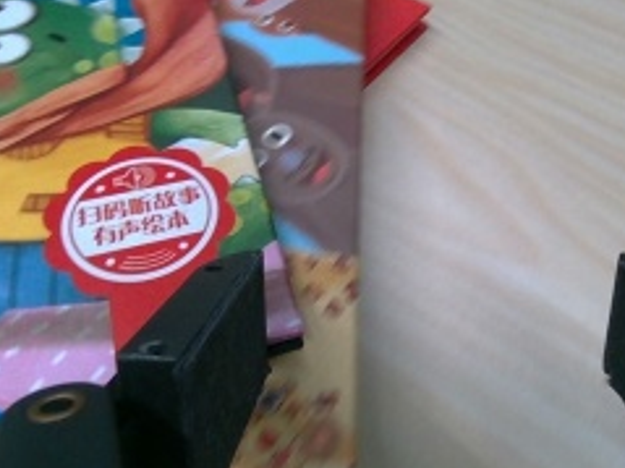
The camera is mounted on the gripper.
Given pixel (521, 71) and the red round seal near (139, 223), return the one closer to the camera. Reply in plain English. Going with the red round seal near (139, 223).
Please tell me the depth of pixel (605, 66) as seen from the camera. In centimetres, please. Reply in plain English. The camera is 19.7 cm from pixel (605, 66).
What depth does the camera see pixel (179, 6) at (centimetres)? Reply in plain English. 16.6 cm from the camera.
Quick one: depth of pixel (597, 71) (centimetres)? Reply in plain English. Depth: 19.5 cm.
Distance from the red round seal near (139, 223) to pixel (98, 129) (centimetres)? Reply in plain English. Roughly 3.1 cm.
